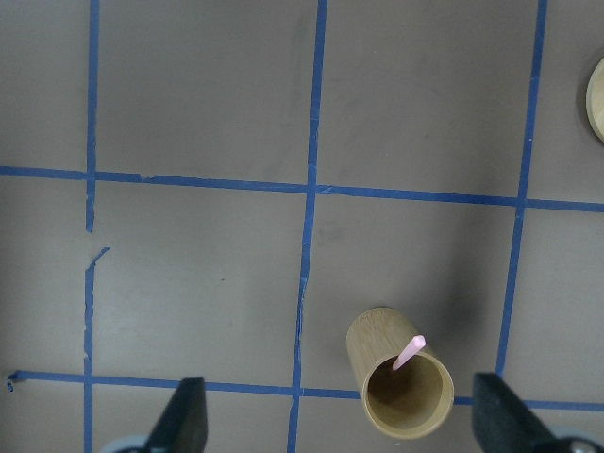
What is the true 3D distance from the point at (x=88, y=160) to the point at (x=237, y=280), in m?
0.210
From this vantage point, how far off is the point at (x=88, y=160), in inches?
18.9
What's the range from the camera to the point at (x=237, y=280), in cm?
49.7
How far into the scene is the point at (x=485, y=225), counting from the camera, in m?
0.490
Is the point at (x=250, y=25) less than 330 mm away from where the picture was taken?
no
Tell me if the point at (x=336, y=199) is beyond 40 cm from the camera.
yes
